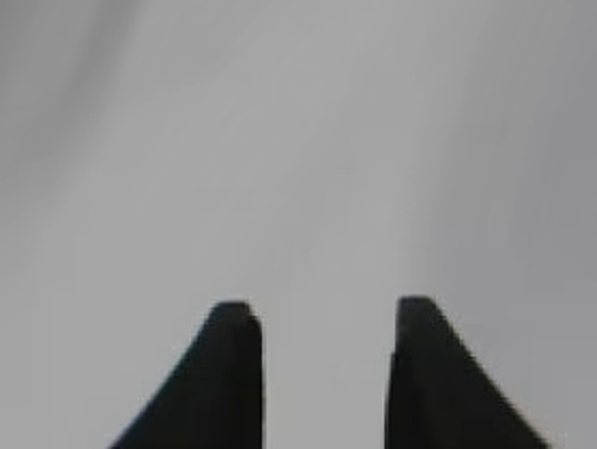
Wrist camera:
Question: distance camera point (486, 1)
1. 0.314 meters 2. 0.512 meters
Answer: 1

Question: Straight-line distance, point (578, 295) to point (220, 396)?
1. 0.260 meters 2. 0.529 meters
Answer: 1

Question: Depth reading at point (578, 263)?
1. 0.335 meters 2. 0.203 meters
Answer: 1

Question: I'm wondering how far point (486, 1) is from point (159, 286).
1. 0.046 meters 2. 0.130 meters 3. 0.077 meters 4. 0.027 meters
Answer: 2

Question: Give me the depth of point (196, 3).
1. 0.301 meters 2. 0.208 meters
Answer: 1

